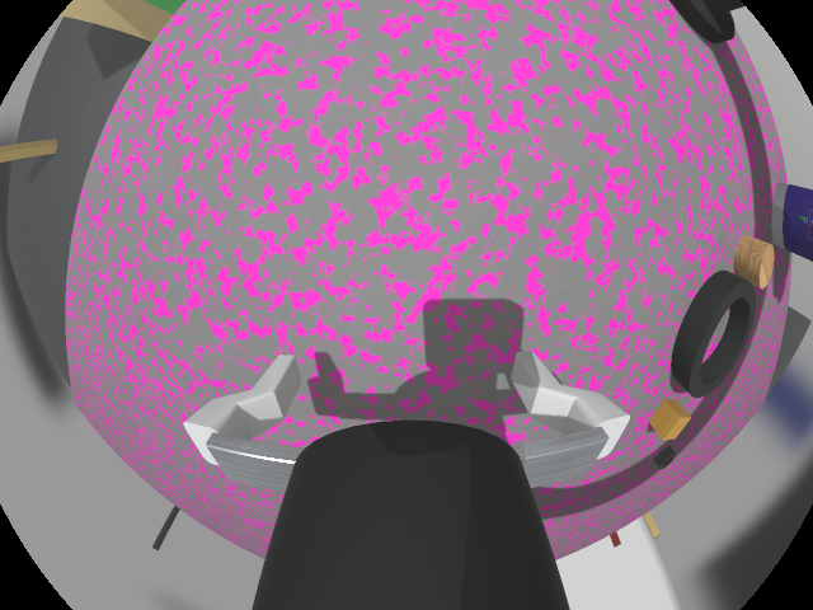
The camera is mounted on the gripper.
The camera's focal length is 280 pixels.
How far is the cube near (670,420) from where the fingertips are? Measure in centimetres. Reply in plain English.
The distance from the fingertips to the cube near (670,420) is 23.1 centimetres.
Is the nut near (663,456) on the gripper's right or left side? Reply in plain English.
To grasp the nut near (663,456), the jaws have to slide right.
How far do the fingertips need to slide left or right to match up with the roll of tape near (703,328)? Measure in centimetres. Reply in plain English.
I need to move sideways to line up with the roll of tape near (703,328), and the move is 19.7 centimetres right.
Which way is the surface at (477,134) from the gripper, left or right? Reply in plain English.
To reach the surface at (477,134), the hand has to go right.
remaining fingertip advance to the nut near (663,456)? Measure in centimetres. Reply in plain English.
Moving straight along its axis, the tool tip reaches the level of the nut near (663,456) after 0.8 centimetres.
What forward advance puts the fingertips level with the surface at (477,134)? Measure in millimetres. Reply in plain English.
The approach depth from the fingertips to the surface at (477,134) is about 25 millimetres.
